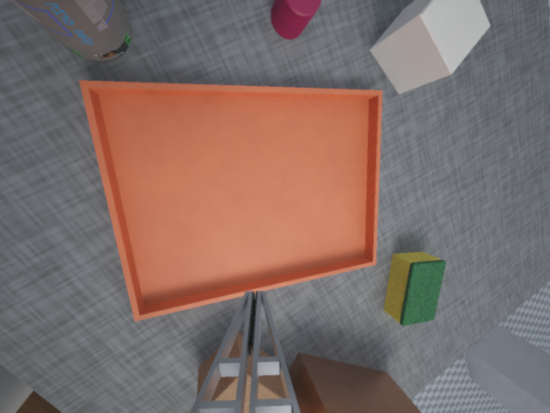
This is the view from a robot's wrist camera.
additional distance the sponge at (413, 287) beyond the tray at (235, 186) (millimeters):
58
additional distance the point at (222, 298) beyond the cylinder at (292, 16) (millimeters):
41
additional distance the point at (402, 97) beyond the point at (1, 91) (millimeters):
101
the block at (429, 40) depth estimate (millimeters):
189
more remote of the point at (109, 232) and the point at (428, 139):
point at (428, 139)
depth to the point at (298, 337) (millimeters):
278
